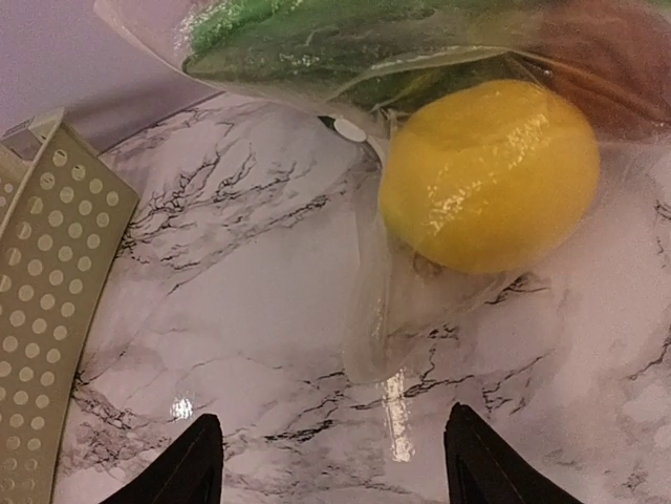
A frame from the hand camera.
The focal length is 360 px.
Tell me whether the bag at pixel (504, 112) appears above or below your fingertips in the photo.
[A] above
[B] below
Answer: A
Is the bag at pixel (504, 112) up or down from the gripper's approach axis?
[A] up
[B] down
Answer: A
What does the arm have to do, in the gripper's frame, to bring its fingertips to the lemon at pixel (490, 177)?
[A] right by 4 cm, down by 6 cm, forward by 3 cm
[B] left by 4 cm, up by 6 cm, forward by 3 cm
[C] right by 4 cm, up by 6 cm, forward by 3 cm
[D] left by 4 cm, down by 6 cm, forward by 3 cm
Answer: C
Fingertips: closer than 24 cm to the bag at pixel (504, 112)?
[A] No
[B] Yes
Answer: B
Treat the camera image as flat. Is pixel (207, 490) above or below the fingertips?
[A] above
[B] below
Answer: B
